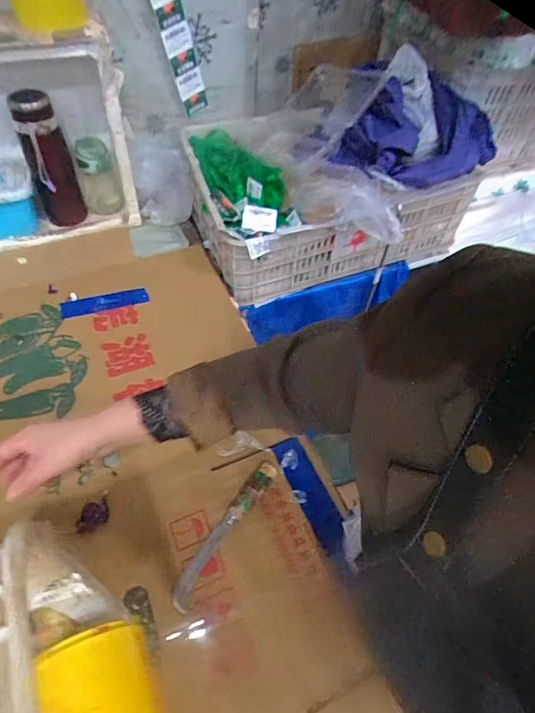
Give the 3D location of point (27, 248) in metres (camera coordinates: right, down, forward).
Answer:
(-0.539, -0.243, 0.957)

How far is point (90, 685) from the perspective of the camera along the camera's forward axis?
0.327 metres

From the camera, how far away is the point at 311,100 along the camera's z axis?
3.044ft

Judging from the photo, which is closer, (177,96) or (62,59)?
(62,59)

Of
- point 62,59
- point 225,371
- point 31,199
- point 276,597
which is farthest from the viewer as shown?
point 31,199

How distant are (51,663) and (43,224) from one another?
907 mm

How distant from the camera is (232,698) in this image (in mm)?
458

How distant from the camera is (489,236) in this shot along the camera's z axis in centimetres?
112.5

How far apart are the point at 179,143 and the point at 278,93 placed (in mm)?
401

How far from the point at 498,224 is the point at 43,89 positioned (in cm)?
107.6

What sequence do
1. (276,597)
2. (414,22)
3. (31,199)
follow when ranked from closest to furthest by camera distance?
(276,597)
(31,199)
(414,22)

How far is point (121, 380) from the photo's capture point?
29.16 inches

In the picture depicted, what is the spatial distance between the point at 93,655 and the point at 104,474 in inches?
11.67

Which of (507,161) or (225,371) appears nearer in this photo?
(225,371)

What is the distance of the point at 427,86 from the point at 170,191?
0.623 metres

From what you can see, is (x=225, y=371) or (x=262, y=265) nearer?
(x=225, y=371)

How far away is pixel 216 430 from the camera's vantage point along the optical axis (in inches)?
18.69

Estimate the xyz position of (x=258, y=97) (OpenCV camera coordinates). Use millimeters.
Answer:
(-24, -672, 1109)

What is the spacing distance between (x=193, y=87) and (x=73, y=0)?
0.985 ft

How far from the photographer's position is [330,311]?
102.9cm

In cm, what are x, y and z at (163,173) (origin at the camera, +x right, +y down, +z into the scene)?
(-25.4, -44.6, 103.8)

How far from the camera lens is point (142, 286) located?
34.95 inches

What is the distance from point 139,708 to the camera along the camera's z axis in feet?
1.084
